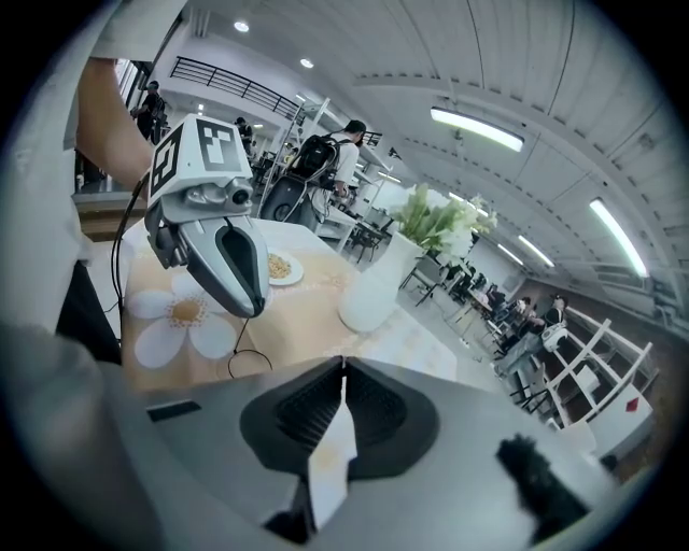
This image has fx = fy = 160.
I want to know how far the surface at (463, 357) is from the camera.
(a) 198.9 cm
(b) 603.1 cm
(c) 287.9 cm
(d) 416.7 cm
a
The surface at (351, 390) or the surface at (492, 313), which one's closer?
(a) the surface at (492, 313)
(b) the surface at (351, 390)
b
Would you say the surface at (351, 280) or the surface at (460, 320) is farther from the camera?
(a) the surface at (351, 280)
(b) the surface at (460, 320)
b
